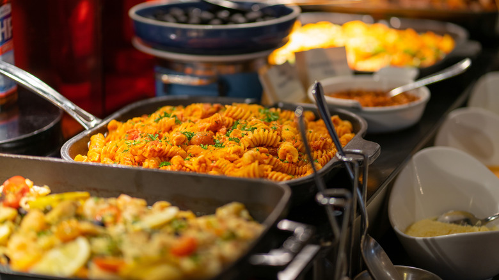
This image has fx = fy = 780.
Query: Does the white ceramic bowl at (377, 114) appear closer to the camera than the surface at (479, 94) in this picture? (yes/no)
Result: yes
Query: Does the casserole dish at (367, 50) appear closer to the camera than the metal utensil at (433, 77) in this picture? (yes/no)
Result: no
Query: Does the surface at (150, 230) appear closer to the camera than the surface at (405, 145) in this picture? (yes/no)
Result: yes
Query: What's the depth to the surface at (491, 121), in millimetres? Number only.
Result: 979
